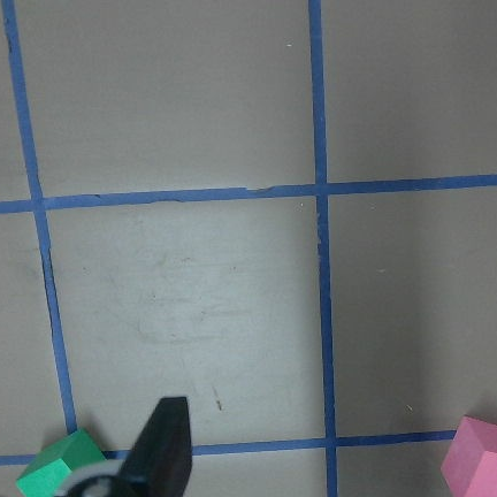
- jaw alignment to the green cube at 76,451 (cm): left 22.6, then down 18.0
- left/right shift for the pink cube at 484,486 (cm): right 13.0
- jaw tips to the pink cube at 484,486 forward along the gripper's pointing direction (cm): 26.6
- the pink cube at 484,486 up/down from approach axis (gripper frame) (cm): down 20.0
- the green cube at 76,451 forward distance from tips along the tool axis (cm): 28.1
